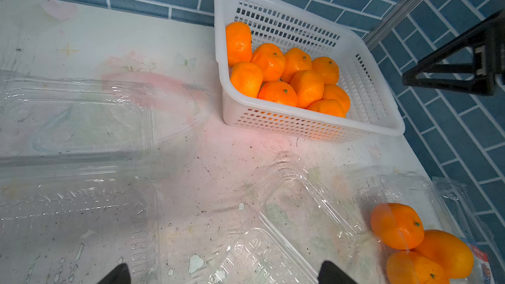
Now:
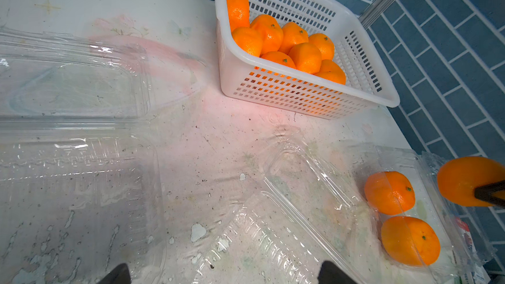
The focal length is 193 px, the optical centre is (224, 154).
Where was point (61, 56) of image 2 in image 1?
[77, 97]
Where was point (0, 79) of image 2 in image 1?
[24, 122]
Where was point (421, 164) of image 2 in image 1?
[433, 190]
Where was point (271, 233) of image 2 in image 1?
[267, 264]
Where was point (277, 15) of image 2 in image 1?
[280, 41]
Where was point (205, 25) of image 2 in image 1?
[209, 54]
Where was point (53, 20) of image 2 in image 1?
[71, 63]
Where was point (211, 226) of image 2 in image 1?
[209, 257]
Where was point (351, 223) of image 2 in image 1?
[352, 252]
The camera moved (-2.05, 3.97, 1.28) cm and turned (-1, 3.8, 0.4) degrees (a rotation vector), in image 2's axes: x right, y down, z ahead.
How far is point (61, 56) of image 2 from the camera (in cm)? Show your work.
In image 1: (77, 97)
Lens distortion: small, but non-square pixels can throw off triangulation
Depth by eye ~ 25.9 cm
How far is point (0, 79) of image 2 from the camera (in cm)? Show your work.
In image 1: (24, 122)
Lens distortion: small
Without the rotation = (24, 122) rotated by (1, -3.8, -0.4) degrees = (-6, 117)
Shift in y = 117 - 79 = 38 px
Pixels from centre = 117 - 154 = -37 px
Depth = (focal length * move down - pixels from centre * move ahead) / shift = (193 * 3.97 - (-37) * 1.28) / 38 = (766.21 - (-47.36)) / 38 = 813.57 / 38 = 21.4 cm
